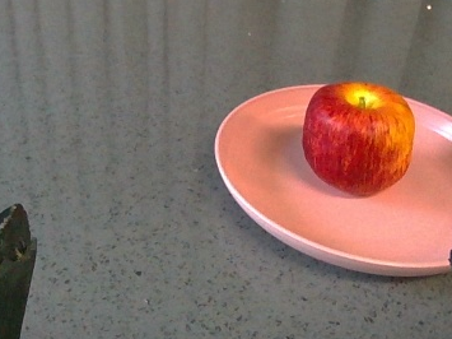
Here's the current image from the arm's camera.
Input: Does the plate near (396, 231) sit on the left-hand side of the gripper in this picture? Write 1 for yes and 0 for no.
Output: 0
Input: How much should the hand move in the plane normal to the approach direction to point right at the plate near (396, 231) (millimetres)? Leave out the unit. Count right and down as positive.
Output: (119, 153)
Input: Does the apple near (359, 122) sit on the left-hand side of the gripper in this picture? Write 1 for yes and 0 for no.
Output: 0
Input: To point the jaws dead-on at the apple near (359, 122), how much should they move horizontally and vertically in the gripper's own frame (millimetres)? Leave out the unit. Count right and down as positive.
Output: (94, 92)
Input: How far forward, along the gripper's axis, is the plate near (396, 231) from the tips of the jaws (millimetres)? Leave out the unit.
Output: 152
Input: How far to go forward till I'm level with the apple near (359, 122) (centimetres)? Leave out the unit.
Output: 18.0
